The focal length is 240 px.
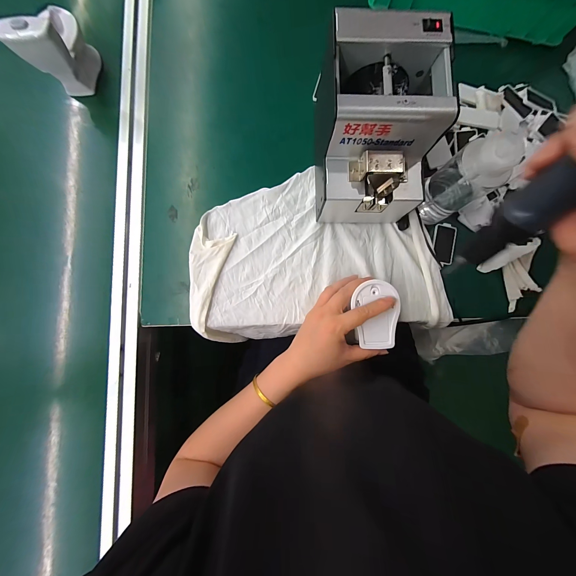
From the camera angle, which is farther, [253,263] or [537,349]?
[253,263]

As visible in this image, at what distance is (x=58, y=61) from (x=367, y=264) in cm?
52.2

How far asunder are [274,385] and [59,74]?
0.54 meters

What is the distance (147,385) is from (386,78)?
1.660 ft

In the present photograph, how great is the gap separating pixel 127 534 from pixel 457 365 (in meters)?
1.17

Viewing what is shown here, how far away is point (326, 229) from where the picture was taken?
1.239ft

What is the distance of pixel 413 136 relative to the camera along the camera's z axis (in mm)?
271

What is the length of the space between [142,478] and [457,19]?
0.86 metres

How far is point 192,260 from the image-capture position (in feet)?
1.21

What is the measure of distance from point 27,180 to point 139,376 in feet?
5.00

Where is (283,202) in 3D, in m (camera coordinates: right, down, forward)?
(-0.008, -0.133, 0.381)

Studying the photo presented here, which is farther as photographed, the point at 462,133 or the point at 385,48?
the point at 462,133

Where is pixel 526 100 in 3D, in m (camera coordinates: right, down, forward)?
(0.371, -0.291, 0.380)

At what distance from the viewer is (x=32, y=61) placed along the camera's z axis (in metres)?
0.34

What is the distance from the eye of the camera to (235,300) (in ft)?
1.19

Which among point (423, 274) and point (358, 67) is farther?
point (423, 274)

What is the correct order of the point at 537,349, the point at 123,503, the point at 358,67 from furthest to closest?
the point at 123,503 > the point at 358,67 > the point at 537,349

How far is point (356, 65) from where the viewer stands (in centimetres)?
27.8

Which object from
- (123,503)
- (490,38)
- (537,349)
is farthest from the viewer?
(490,38)

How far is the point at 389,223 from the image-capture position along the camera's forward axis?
0.38m

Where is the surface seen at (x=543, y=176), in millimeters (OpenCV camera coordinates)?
(198, -87, 190)

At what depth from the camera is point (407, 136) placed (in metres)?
0.27

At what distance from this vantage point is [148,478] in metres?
0.36
